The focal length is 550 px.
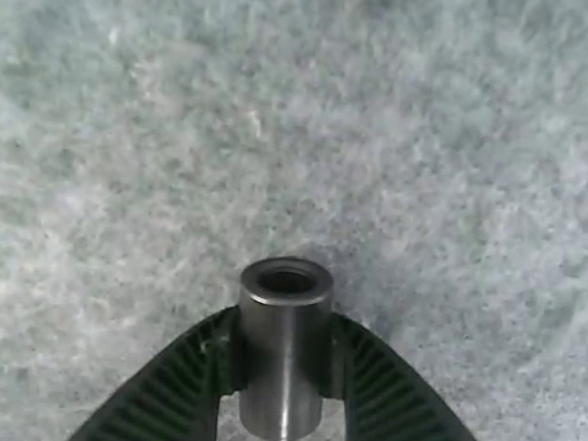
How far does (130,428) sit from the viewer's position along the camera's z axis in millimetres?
89

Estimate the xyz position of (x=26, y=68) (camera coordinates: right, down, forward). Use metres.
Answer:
(-0.052, -0.030, 0.112)

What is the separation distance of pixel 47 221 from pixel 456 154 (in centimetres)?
8.8

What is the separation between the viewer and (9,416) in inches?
5.43

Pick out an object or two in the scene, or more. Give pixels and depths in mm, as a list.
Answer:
- upright steel sleeve (284, 362): 109 mm

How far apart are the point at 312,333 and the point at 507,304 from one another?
0.048m

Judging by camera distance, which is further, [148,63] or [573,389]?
[573,389]

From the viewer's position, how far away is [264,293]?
0.106 m

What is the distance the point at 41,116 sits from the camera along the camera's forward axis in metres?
0.115

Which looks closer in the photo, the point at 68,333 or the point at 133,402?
the point at 133,402

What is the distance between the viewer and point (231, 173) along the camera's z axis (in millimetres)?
117

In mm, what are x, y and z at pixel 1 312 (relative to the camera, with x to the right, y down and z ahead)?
(-66, 21, 129)

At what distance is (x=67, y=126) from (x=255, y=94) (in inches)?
1.52

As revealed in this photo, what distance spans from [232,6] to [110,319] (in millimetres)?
73

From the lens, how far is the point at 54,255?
0.124 m

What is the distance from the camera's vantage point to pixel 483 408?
0.134 meters

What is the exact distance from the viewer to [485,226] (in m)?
0.119
